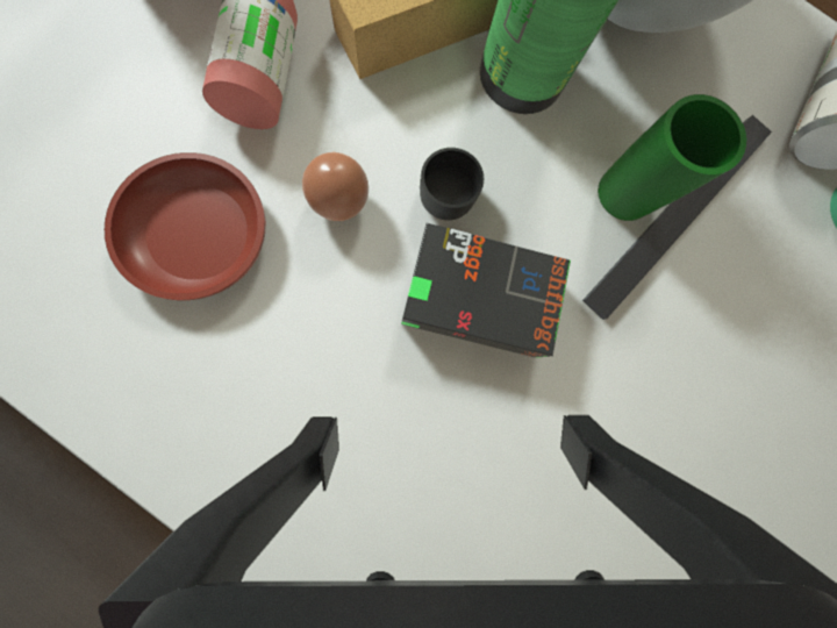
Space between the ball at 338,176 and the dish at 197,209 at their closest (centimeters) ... 2.8
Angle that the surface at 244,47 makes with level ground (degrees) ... 14
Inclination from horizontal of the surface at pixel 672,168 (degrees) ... 90
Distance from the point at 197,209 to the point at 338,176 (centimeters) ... 10.9
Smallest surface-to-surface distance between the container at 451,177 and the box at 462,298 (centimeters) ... 1.6
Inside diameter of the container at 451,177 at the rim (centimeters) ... 3.8
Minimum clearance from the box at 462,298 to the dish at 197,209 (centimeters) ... 10.0
